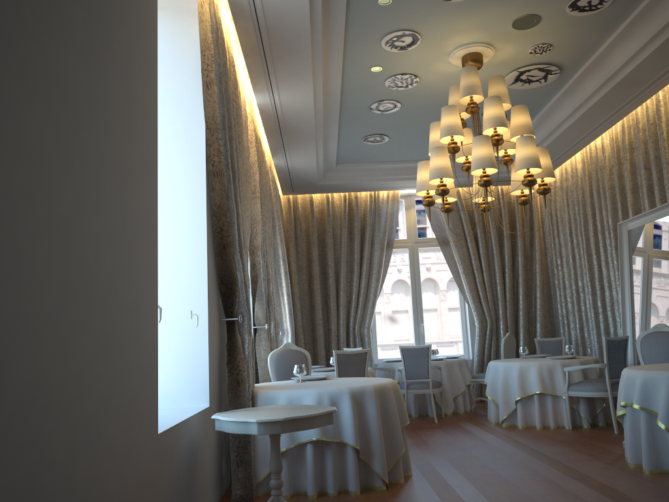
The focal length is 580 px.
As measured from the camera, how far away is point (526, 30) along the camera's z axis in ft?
19.9

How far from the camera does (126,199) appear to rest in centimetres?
270

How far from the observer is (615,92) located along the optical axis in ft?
23.4

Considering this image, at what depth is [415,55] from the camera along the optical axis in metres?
6.49

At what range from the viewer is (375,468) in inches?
185

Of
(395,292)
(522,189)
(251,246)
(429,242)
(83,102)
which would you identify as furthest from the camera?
(395,292)

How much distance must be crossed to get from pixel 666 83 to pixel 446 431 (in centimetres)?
503

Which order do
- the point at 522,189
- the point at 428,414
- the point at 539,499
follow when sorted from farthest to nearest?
the point at 428,414, the point at 522,189, the point at 539,499

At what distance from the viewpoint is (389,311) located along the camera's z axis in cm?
1775

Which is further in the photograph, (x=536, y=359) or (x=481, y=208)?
(x=536, y=359)

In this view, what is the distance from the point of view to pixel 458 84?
6.58 m

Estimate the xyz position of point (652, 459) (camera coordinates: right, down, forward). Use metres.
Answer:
(2.64, 1.73, 4.80)

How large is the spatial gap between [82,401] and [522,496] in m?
3.43

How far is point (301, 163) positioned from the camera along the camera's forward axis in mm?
9270

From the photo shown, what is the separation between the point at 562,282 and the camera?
10.5 m

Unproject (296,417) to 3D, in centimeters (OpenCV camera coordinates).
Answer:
(-23, 102, 355)

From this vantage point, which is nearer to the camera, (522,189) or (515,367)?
(522,189)

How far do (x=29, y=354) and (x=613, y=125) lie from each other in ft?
27.6

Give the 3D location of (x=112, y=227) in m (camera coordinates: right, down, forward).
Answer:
(-0.96, -0.10, 2.50)

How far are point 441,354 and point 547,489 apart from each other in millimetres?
13284

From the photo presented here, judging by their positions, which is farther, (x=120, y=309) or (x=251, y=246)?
(x=251, y=246)

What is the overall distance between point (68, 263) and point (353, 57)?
199 inches

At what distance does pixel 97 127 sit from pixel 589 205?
8.58 m
